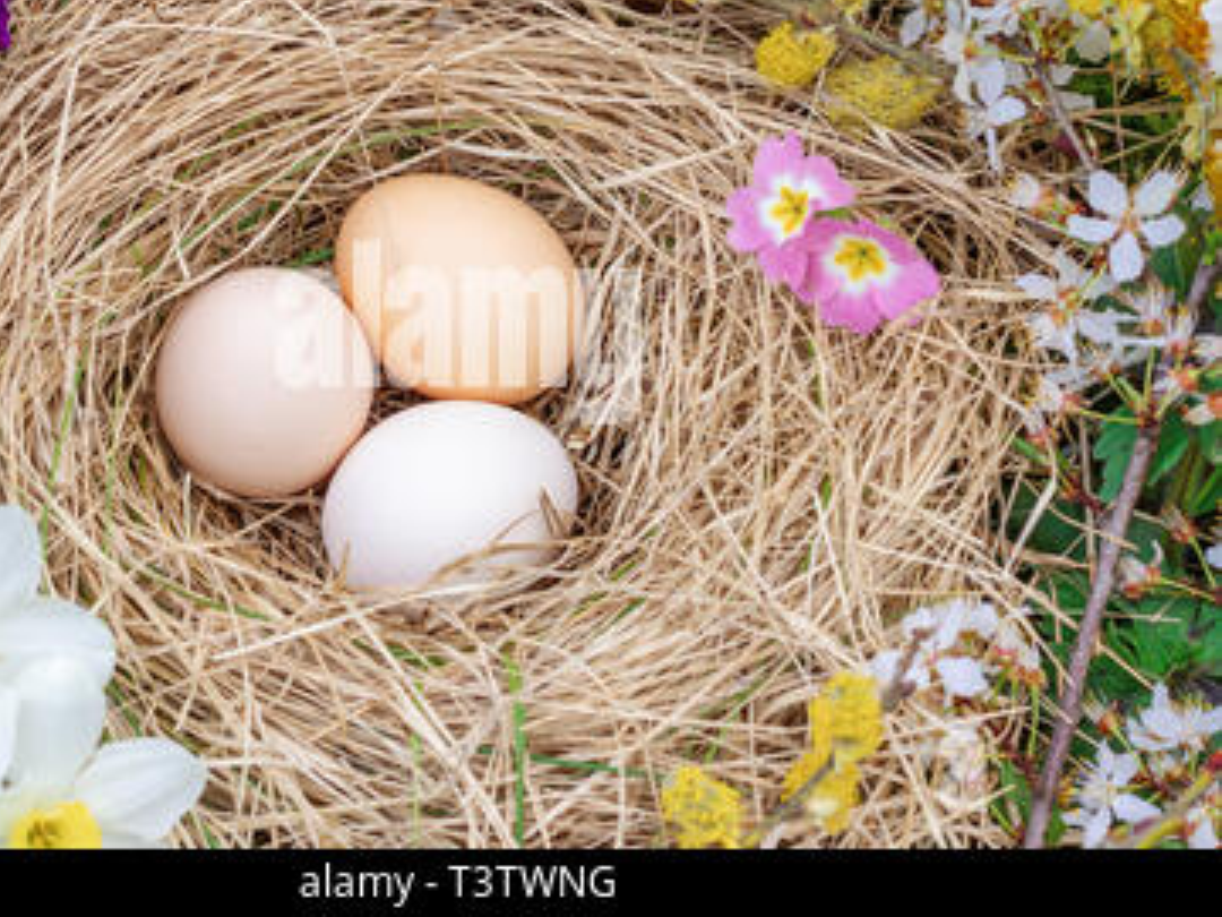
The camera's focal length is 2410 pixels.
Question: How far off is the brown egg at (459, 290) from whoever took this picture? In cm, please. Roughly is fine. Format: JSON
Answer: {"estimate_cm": 56}

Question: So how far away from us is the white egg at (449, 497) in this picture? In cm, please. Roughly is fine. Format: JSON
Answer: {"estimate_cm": 55}

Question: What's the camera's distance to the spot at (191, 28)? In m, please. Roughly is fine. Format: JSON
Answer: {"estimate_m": 0.56}

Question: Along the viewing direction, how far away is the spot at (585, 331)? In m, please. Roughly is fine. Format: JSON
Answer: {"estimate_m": 0.58}

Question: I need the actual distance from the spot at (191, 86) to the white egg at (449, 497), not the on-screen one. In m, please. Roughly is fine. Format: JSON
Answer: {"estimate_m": 0.12}

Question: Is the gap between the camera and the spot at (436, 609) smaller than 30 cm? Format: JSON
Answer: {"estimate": false}

